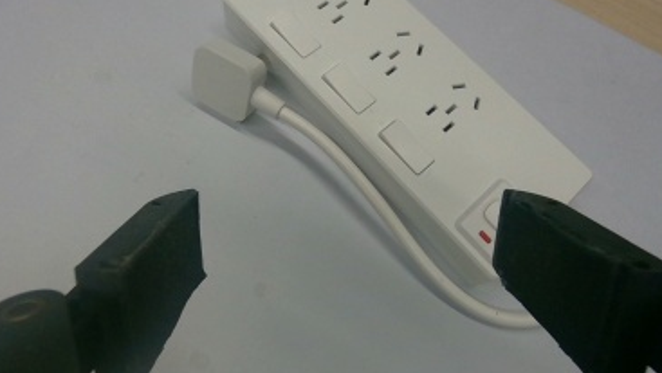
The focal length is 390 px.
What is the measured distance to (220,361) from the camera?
18.2 centimetres

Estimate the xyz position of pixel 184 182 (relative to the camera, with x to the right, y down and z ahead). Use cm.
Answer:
(-7.9, -0.2, 20.7)

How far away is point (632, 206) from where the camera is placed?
0.776 ft

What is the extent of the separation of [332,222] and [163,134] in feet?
0.348

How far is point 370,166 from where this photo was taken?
205mm

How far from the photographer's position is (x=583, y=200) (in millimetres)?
233

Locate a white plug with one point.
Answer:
[224,80]

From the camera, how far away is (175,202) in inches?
3.40

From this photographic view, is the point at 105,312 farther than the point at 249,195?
No

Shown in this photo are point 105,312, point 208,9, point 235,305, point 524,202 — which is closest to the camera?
point 105,312

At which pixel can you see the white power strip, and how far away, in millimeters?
(399, 107), 209 millimeters

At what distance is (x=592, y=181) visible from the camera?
0.784 feet

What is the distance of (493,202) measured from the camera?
0.197 metres

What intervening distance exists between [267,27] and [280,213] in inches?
4.07

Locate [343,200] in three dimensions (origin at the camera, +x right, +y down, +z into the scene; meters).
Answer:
(0.007, 0.008, 0.215)

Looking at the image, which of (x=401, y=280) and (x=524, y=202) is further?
(x=401, y=280)

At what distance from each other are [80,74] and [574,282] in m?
0.253

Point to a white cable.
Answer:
[374, 199]

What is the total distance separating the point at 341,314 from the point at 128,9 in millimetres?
222

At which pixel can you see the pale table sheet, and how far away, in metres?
(65, 80), 0.217 metres

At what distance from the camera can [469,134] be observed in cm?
20.8
